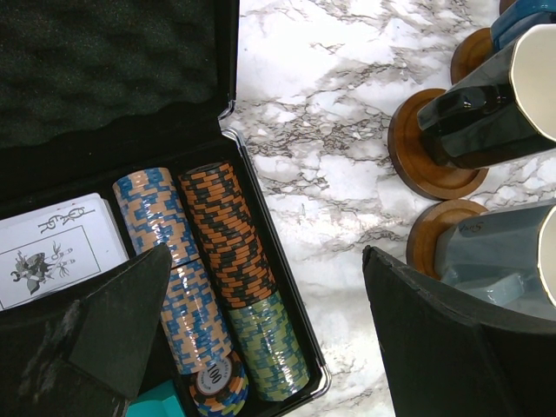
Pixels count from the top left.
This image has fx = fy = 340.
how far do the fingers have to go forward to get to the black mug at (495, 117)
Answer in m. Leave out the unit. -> 0.115
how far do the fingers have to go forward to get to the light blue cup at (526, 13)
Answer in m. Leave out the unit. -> 0.190
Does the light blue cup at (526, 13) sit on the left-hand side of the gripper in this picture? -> no
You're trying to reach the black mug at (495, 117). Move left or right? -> right
